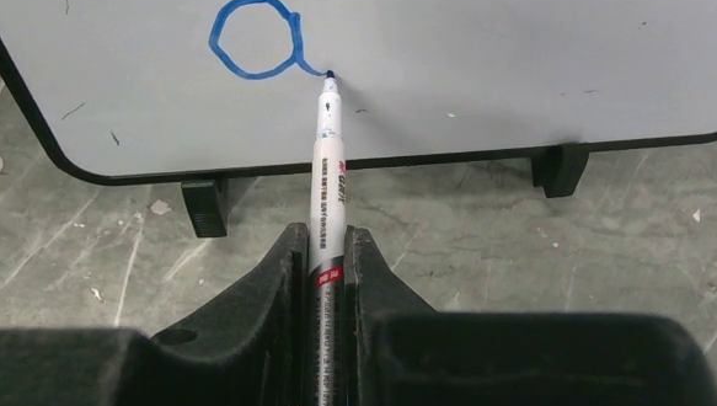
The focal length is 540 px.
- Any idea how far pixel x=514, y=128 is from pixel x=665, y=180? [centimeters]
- 10.7 cm
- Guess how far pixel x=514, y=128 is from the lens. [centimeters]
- 22.2 cm
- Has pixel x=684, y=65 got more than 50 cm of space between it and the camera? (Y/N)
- N
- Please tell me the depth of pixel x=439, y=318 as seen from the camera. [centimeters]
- 3.6 cm
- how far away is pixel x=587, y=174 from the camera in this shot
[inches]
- 10.5 in
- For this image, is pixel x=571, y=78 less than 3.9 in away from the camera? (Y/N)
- N
